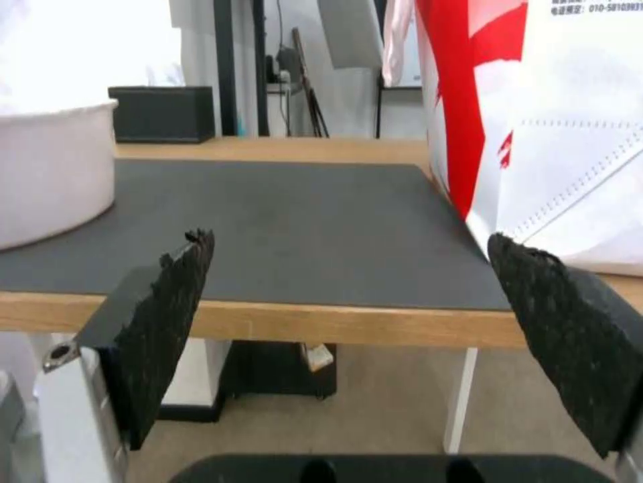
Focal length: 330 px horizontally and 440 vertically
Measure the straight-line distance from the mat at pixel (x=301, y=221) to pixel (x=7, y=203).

28.8cm or so.

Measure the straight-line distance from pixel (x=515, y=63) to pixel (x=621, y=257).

15.4cm or so.

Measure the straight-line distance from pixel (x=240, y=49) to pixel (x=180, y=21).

44.3cm or so.

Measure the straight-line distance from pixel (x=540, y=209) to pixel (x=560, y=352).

22.8cm or so.

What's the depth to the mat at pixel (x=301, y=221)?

Approximately 40.3cm.

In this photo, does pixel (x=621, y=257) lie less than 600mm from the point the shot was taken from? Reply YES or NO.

YES.

